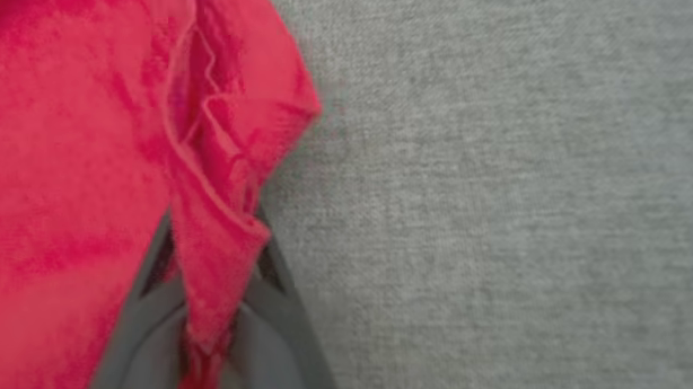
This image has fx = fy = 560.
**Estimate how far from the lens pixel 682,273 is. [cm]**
9.8 centimeters

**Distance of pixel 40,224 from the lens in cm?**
9.9 centimeters

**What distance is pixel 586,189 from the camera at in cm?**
10.4 centimeters

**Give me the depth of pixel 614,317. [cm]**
9.6 centimeters

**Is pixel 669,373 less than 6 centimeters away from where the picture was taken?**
no

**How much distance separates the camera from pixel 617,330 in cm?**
9.5 centimeters

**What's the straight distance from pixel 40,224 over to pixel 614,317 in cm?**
9.6 centimeters

